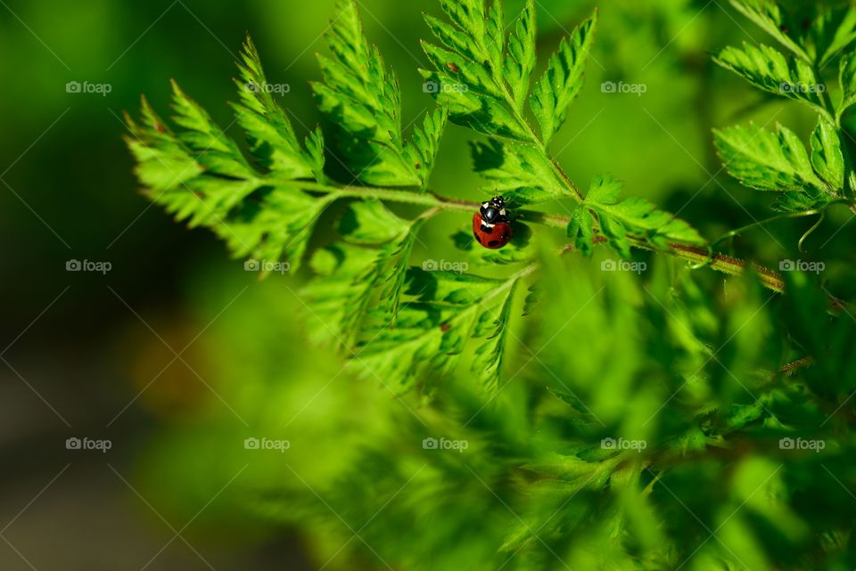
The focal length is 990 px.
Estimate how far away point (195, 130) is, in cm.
13.0
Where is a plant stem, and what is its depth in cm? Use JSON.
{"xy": [546, 220], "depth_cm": 13.3}
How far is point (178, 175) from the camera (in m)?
0.13
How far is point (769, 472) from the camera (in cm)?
13.3
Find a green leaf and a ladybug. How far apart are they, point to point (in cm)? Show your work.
Green leaf: pixel (432, 328), depth ≈ 13.8 cm
Ladybug: pixel (492, 224), depth ≈ 13.3 cm
Difference across the image ≈ 1.6 cm
Depth difference = 13.8 - 13.3 = 0.5 cm
Distance = √(difference across the image² + depth difference²) = √(1.6² + 0.5²) = 1.7 cm
